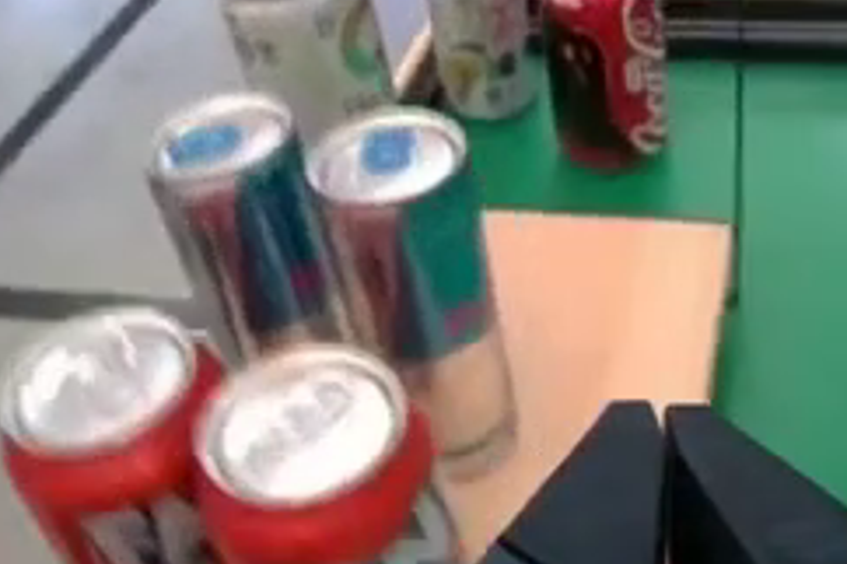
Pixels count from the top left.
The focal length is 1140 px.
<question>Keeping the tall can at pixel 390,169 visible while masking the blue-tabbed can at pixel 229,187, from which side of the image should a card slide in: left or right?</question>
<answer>Left.</answer>
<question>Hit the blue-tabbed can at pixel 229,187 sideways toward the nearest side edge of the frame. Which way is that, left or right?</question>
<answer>Left.</answer>
